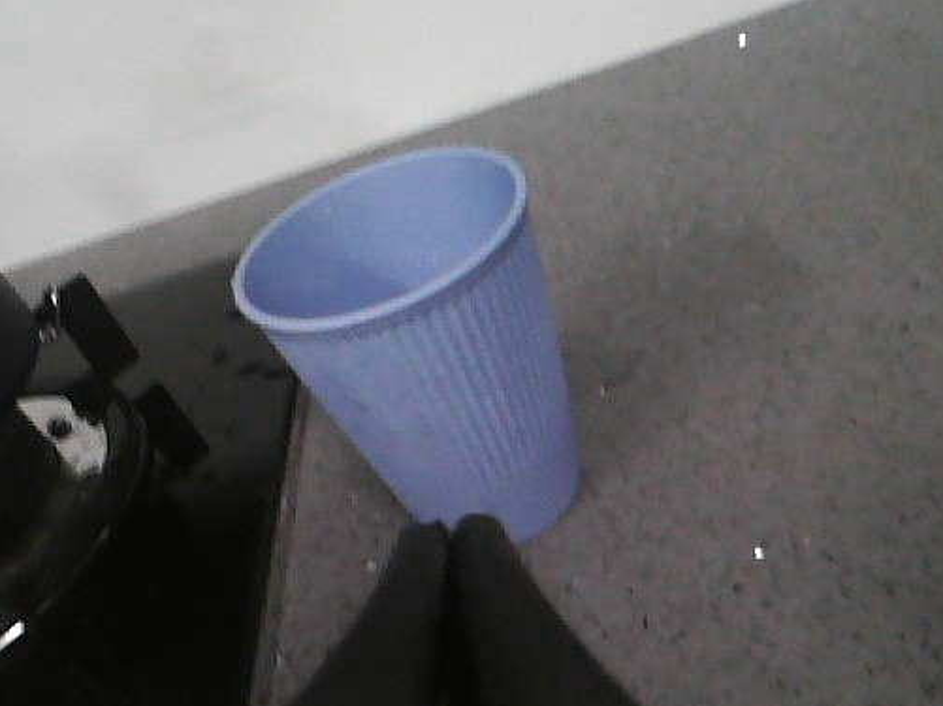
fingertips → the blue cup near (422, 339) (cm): 10.9
